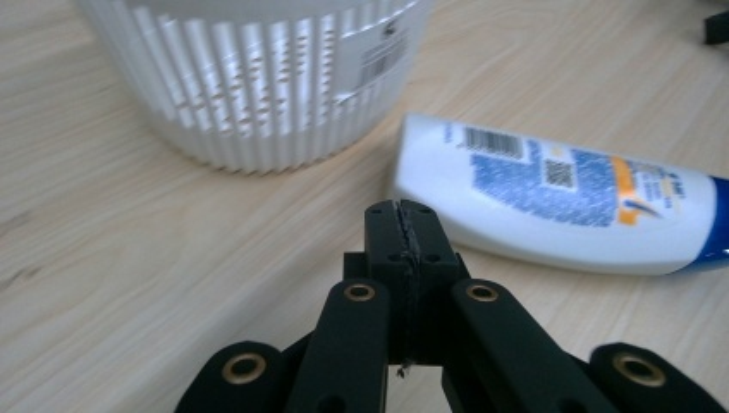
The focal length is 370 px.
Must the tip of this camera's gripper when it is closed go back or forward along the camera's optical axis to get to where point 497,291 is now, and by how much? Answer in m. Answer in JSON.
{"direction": "back", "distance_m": 0.042}

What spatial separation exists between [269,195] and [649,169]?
6.87 inches

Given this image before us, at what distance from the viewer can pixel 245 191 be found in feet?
0.58

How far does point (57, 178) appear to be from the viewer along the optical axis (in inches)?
6.61

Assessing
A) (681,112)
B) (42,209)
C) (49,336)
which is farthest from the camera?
(681,112)

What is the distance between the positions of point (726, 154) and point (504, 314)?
0.893 ft

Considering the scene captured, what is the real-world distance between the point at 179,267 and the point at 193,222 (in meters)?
0.02

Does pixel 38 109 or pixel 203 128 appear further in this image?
pixel 38 109

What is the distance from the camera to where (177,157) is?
0.18m

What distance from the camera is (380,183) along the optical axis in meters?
0.19

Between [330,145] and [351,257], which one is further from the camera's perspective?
[330,145]

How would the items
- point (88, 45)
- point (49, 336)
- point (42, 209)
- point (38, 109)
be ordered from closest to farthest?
point (49, 336) → point (42, 209) → point (38, 109) → point (88, 45)

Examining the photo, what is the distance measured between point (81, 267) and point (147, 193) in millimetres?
40

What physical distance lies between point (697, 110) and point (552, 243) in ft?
0.66

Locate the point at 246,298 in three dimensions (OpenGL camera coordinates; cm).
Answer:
(-4.8, -3.7, -15.1)

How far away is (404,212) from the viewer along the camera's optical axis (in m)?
0.11

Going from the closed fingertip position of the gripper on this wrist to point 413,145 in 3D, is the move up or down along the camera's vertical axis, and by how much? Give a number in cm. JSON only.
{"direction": "up", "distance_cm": 3.3}

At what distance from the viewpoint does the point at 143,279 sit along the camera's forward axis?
0.15 meters

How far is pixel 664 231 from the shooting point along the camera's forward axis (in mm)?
152

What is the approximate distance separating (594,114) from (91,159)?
288 millimetres

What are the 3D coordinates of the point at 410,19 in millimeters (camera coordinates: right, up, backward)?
(18, 74, -148)

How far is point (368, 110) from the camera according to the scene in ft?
0.58

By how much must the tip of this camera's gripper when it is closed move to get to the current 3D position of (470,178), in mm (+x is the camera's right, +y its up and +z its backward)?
(34, 19, -40)

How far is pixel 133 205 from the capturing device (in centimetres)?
16.5

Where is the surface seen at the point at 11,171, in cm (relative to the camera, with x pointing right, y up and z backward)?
(-15.9, 1.6, -16.7)

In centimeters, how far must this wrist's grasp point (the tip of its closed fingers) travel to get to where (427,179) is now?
4.8

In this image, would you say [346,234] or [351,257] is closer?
[351,257]
